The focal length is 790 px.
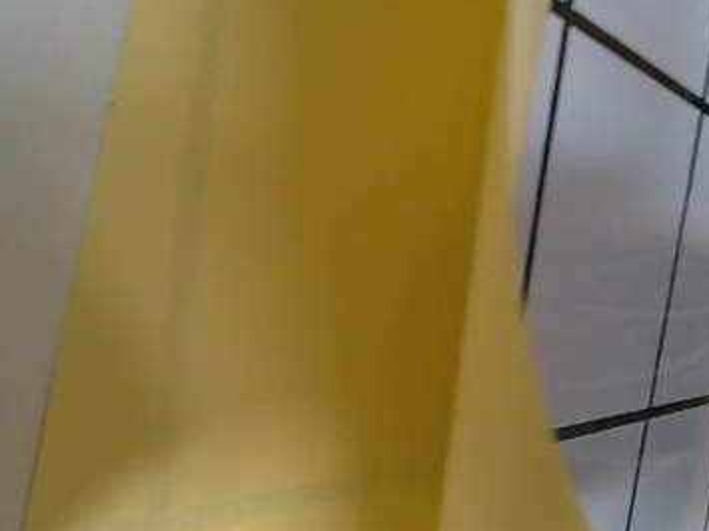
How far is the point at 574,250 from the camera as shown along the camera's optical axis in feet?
0.664

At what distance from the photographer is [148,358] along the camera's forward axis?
10.5cm

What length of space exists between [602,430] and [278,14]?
0.168 meters

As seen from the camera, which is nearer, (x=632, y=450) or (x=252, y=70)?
(x=252, y=70)

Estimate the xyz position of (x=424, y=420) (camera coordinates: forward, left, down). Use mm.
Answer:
(160, -14, 31)

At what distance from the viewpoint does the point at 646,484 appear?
0.899 ft

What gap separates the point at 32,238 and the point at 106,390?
0.023 meters

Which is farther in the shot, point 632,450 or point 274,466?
point 632,450

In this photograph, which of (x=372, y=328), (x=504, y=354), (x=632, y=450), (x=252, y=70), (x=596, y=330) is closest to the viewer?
(x=252, y=70)

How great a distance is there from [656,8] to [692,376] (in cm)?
13.9

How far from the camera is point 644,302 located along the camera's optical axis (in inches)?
9.70

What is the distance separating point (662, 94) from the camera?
0.764 feet

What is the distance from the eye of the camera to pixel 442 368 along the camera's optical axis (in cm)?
16.3

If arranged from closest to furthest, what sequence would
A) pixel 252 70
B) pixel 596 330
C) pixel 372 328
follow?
pixel 252 70 < pixel 372 328 < pixel 596 330

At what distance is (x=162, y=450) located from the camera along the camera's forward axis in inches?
4.27

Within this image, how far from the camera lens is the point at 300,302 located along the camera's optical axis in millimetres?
127

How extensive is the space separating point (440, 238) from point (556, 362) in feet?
0.217

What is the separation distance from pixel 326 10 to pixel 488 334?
0.082m

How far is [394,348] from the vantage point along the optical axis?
0.149 meters

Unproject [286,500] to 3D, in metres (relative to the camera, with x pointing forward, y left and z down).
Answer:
(0.130, 0.011, 0.040)

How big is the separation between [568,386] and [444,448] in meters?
0.058

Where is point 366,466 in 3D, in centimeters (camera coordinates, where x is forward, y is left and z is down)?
(14.7, -0.2, 3.8)
